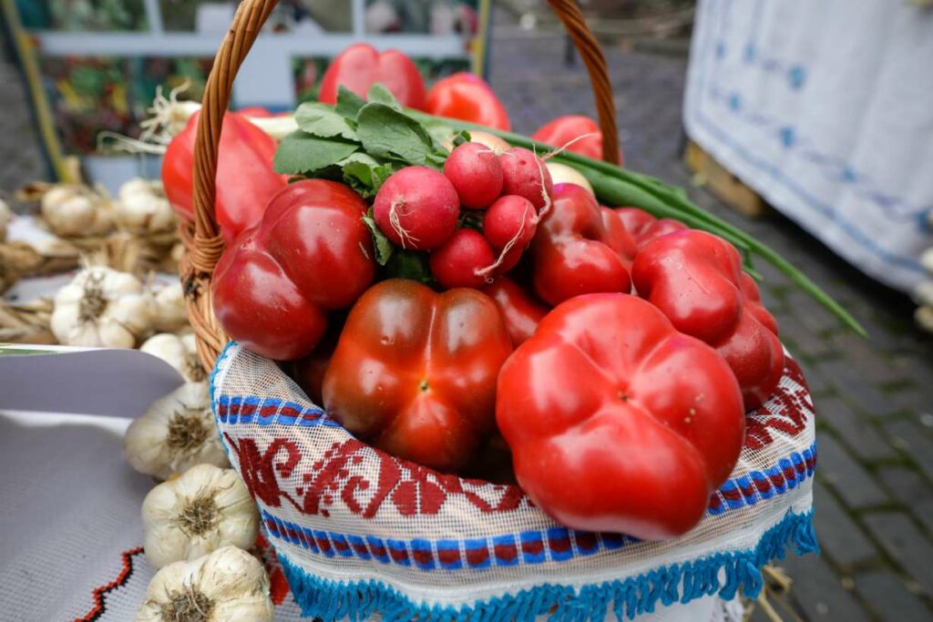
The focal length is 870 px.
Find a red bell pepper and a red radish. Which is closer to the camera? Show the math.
Red bell pepper: at (619, 419), depth ≈ 33.9 cm
Red radish: at (417, 208), depth ≈ 37.7 cm
Depths: 33.9 < 37.7
Closer: red bell pepper
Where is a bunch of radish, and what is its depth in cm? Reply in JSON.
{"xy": [466, 211], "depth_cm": 41.4}
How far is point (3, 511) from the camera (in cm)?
42.9
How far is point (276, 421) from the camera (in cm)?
38.7
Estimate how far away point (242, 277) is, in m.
0.404
